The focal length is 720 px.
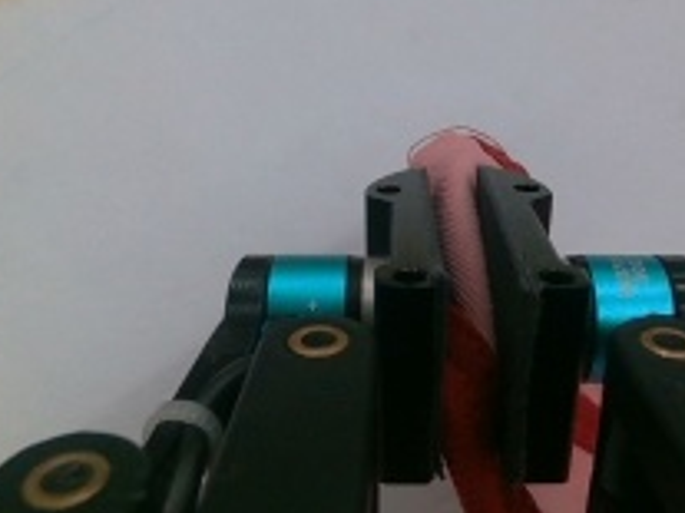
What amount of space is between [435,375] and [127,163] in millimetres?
119

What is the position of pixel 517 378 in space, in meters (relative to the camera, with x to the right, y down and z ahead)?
(0.022, 0.015, 0.088)

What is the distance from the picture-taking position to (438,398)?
3.51 inches

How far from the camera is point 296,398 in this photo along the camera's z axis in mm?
66

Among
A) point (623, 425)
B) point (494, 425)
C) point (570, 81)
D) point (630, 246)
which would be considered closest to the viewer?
point (623, 425)

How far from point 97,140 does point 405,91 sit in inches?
3.12

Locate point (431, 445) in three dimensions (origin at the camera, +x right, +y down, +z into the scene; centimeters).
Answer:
(1.1, 2.3, 9.0)

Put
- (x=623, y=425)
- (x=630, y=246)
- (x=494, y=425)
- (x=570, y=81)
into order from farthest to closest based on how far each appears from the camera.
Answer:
1. (x=570, y=81)
2. (x=630, y=246)
3. (x=494, y=425)
4. (x=623, y=425)

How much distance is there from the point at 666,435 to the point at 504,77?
142mm

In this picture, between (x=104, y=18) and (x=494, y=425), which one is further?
(x=104, y=18)

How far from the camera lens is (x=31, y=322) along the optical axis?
162 mm

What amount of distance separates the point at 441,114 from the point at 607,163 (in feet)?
0.142

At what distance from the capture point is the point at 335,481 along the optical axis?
0.056 metres

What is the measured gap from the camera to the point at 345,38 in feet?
0.641

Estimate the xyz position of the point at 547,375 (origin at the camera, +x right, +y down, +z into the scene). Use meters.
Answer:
(0.024, 0.014, 0.084)

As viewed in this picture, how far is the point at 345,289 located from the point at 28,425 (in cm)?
9.5

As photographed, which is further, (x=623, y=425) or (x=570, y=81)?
(x=570, y=81)

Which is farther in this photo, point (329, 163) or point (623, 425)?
point (329, 163)

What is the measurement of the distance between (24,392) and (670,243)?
14.7 centimetres

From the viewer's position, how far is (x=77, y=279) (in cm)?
16.6

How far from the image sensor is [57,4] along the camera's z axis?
0.204m

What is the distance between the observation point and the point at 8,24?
20.2 centimetres

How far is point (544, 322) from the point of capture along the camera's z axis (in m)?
0.082
